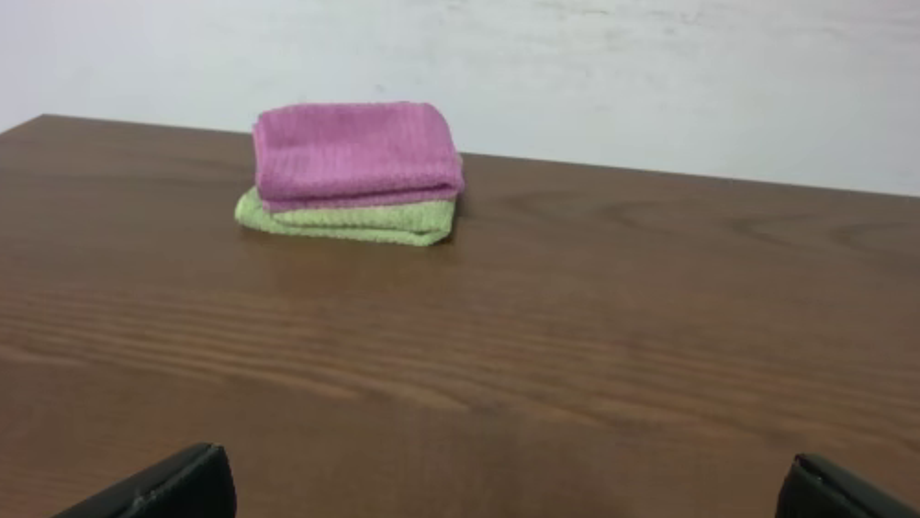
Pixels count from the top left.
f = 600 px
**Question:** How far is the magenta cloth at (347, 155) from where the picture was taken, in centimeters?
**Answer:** 46.6 cm

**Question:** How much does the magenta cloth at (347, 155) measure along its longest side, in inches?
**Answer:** 5.9 in

